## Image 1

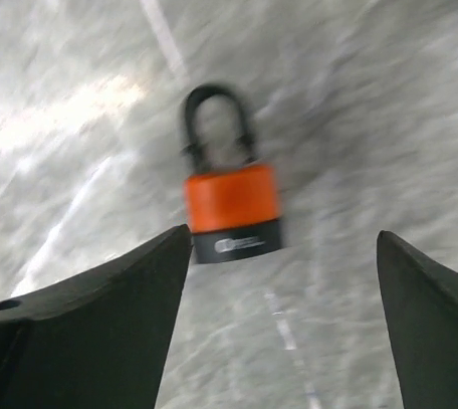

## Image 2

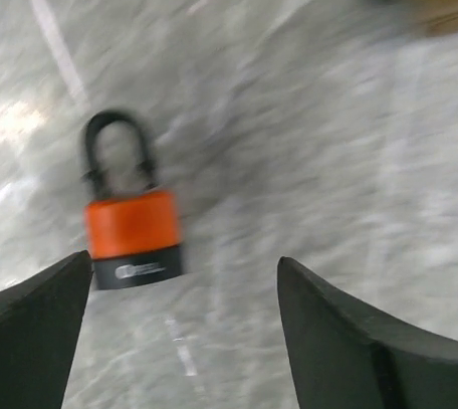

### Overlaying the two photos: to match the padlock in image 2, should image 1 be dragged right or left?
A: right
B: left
B: left

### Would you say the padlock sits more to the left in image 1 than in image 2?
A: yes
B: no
B: no

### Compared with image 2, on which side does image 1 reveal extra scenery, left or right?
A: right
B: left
B: left

